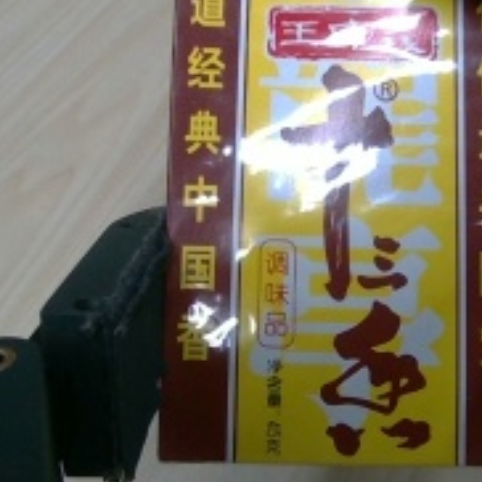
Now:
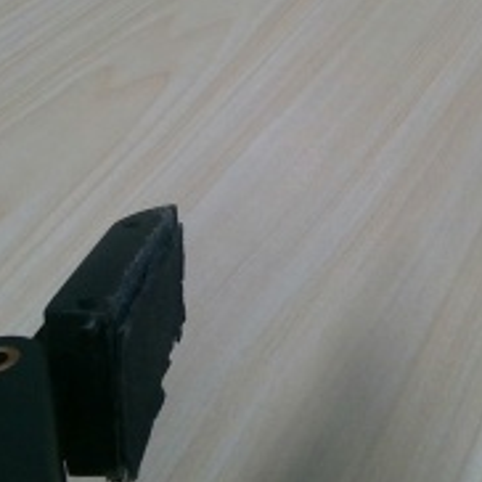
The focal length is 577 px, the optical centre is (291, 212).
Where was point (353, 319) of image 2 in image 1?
hidden
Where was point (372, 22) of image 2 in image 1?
hidden
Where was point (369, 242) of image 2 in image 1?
hidden
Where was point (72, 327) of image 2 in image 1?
on the gripper
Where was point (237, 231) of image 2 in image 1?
hidden
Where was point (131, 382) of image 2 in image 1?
on the gripper
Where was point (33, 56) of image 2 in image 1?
out of view
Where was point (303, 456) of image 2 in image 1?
out of view
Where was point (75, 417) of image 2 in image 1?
on the gripper
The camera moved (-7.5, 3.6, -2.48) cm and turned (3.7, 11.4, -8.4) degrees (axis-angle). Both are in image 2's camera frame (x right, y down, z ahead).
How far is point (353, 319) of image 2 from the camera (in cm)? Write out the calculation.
Match in image 1: hidden, so can't triangulate
Estimated depth ≈ 16.8 cm
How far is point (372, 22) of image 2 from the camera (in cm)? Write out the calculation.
Match in image 1: hidden, so can't triangulate
Estimated depth ≈ 25.0 cm
